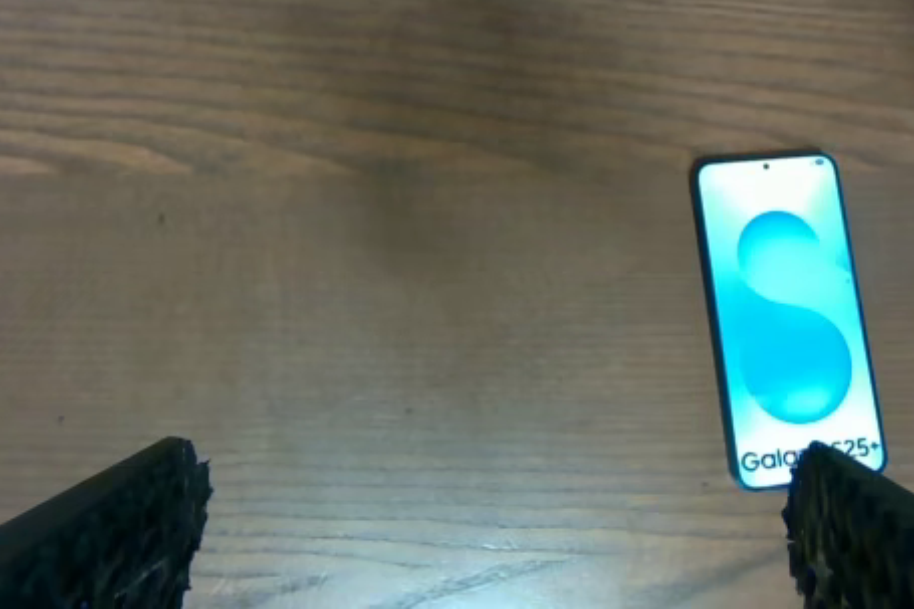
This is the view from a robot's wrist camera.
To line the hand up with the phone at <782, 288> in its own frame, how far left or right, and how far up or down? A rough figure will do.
14 cm to the right, 8 cm down
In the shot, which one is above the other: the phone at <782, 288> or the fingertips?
the phone at <782, 288>
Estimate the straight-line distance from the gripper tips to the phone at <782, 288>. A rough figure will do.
26 cm
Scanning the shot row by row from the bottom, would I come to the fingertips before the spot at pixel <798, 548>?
no
